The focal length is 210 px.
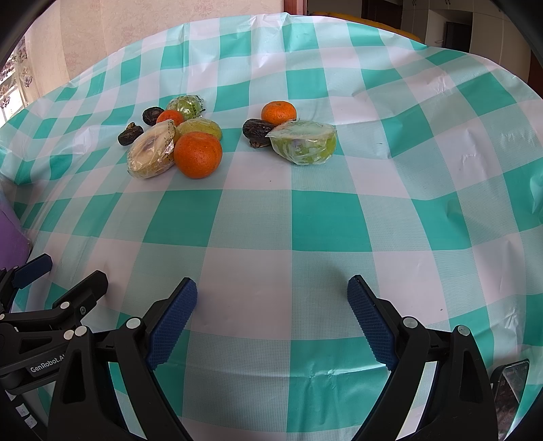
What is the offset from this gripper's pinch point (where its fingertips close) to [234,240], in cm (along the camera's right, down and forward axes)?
(-2.8, -2.6, 1.4)

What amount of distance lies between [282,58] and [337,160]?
22.2 cm

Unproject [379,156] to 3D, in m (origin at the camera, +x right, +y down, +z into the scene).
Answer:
(0.119, -0.076, 0.203)

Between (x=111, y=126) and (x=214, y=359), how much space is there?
1.323 ft

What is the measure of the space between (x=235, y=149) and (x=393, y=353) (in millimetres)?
219

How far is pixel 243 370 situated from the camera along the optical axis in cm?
9.2

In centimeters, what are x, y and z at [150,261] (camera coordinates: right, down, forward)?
(-8.9, 2.6, 13.3)

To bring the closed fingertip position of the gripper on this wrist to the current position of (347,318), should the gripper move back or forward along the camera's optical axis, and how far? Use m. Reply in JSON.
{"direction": "back", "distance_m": 0.020}

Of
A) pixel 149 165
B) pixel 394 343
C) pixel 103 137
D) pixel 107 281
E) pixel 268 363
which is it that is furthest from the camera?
pixel 103 137

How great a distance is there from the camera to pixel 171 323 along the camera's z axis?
78 millimetres

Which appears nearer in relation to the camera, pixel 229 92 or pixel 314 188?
pixel 314 188

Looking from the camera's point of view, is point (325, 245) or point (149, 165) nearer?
point (325, 245)

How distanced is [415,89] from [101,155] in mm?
457

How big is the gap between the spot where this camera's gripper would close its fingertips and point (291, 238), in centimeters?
3.3

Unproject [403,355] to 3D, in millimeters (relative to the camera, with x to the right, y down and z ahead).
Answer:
(43, 43, 49)

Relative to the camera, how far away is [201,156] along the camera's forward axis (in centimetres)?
16.1

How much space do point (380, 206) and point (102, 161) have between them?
36.4 centimetres

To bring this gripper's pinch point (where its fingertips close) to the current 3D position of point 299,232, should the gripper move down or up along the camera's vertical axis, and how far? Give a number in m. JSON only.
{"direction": "up", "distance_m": 0.032}

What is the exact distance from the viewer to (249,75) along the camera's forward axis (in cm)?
27.5

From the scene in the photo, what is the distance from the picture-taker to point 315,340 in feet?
0.334

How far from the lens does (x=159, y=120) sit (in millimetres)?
218

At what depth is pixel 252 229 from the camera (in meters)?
0.149

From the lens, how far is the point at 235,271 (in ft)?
0.424

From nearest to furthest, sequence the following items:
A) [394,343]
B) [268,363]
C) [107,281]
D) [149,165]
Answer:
[394,343] < [268,363] < [107,281] < [149,165]

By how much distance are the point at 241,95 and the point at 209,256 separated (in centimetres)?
25.8

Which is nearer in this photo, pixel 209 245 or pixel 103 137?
pixel 209 245

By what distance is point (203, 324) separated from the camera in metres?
0.108
